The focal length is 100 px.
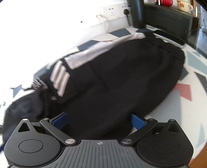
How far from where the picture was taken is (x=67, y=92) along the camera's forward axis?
0.777 ft

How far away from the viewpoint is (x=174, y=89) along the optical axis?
0.597 feet

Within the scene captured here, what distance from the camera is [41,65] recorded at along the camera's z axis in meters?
0.415

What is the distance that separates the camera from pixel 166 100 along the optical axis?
0.176 metres

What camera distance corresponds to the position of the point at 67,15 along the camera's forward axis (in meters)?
0.329

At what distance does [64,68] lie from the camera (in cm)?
25.5

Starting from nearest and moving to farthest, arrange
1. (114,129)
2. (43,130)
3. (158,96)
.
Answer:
(43,130) → (114,129) → (158,96)

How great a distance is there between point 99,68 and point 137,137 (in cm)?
21.0

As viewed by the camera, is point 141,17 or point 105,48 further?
point 141,17

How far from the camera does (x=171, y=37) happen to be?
307 mm

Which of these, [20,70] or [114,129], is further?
[20,70]

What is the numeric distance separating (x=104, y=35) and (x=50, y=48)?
0.286 m

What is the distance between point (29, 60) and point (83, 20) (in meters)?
0.341

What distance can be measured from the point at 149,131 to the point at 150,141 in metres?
0.015

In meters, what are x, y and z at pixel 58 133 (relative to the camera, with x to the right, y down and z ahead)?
(-0.033, 0.032, 0.068)

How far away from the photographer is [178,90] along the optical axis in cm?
17.7

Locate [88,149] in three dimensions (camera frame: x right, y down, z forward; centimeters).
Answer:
(-0.7, 3.4, 5.2)
